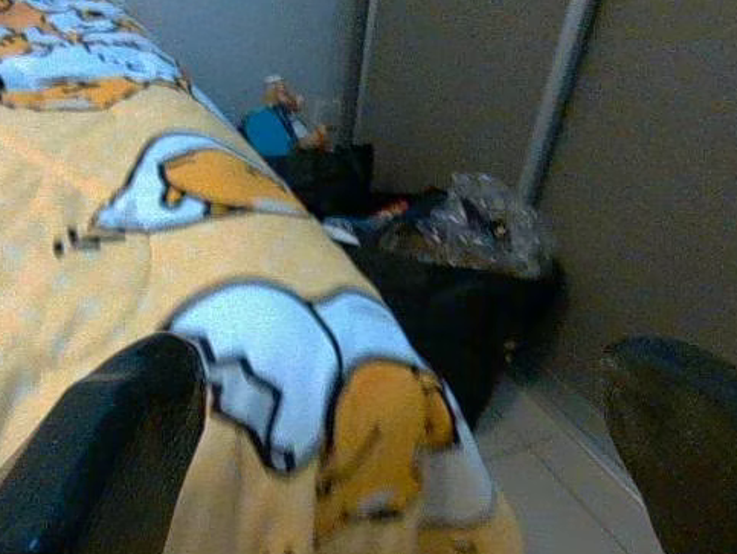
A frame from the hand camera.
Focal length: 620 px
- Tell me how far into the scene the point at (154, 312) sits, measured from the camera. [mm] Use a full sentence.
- Relative to the camera, the point at (154, 312) sits at a depth of 346 millimetres.
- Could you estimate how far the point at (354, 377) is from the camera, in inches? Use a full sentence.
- In camera coordinates, the point at (354, 377) has a depth of 14.7 inches.
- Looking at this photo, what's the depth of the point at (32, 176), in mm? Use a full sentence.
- From where the picture was taken, the point at (32, 176) is about 438 millimetres away.
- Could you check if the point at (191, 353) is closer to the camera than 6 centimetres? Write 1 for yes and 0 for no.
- 0
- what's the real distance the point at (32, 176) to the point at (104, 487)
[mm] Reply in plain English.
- Straight-line distance, the point at (32, 176) to the point at (104, 487): 442 millimetres.
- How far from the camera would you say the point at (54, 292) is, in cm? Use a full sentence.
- In camera coordinates, the point at (54, 292) has a depth of 34.3 centimetres.
